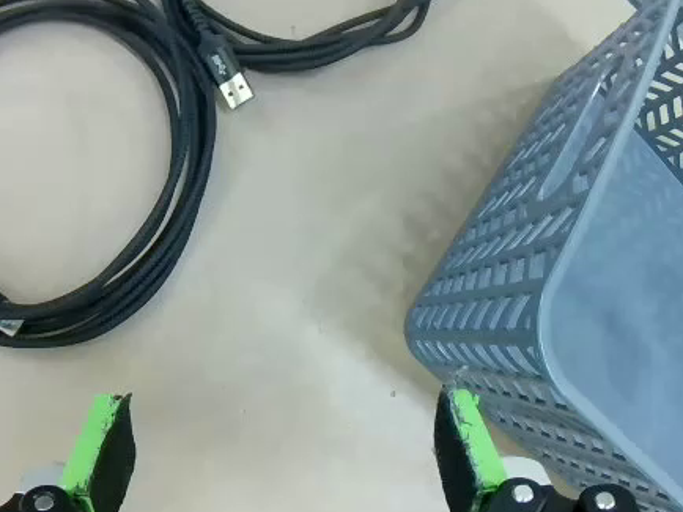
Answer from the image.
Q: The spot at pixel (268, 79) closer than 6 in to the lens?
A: No
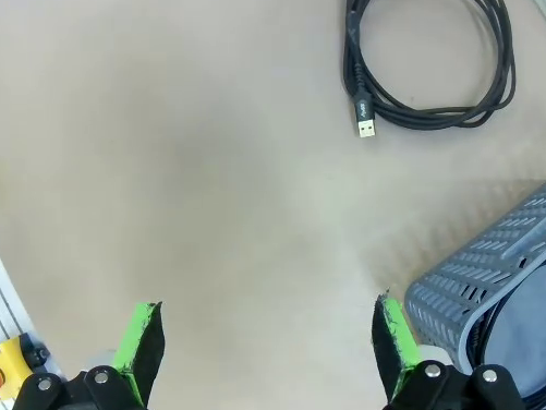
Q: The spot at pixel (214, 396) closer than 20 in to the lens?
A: Yes
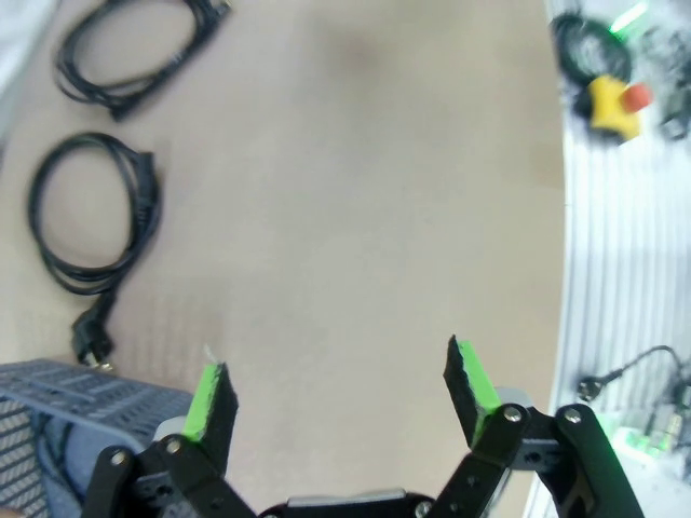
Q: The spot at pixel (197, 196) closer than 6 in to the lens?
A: No
